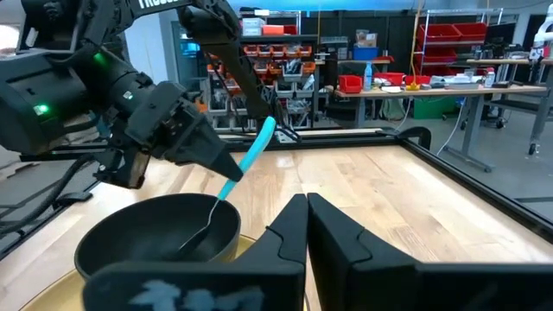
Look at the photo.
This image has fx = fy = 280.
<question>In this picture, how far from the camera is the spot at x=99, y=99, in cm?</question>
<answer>Around 27.9 cm</answer>
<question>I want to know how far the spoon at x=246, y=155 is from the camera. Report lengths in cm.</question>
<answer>Around 30.8 cm</answer>
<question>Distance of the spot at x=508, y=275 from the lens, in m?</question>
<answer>Around 0.034 m</answer>
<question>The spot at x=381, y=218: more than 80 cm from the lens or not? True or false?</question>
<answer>False</answer>
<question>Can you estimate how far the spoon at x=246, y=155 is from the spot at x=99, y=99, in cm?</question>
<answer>Around 15.9 cm</answer>
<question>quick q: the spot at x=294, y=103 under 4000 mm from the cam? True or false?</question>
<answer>True</answer>
